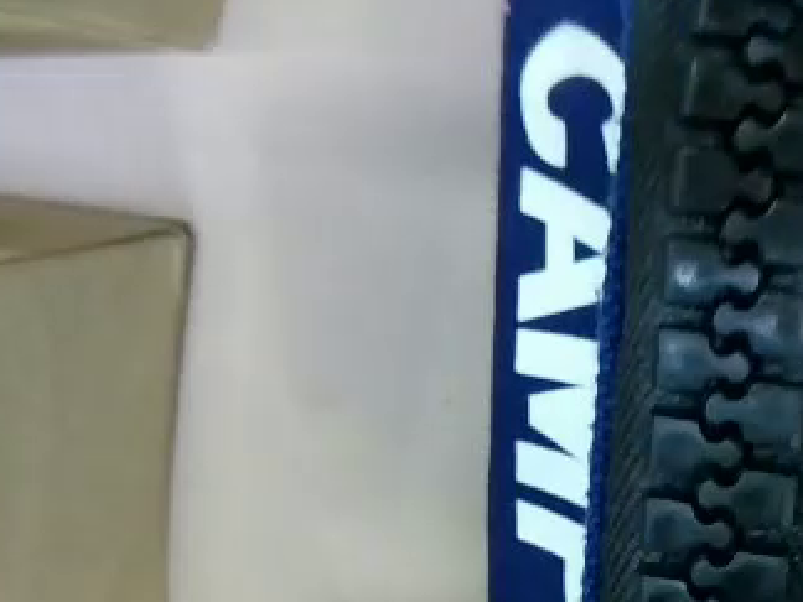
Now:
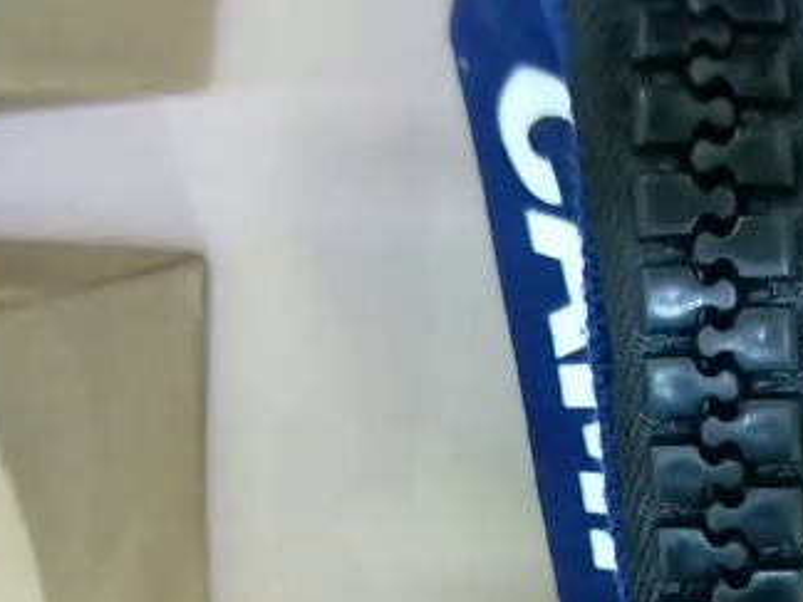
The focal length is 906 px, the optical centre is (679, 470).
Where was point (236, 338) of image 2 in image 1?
[217, 322]
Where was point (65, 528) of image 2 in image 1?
[15, 521]
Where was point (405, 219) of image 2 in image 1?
[414, 209]
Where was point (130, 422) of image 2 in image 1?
[95, 406]
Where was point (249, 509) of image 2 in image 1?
[216, 509]
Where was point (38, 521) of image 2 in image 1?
out of view
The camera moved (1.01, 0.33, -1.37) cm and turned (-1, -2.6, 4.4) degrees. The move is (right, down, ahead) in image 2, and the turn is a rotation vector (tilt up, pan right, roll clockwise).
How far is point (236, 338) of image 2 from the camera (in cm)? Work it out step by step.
In image 1: (217, 322)
Lens distortion: too large to triangulate
Estimated depth ≈ 18.1 cm
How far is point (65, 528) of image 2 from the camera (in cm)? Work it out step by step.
In image 1: (15, 521)
Lens distortion: too large to triangulate
Estimated depth ≈ 13.4 cm
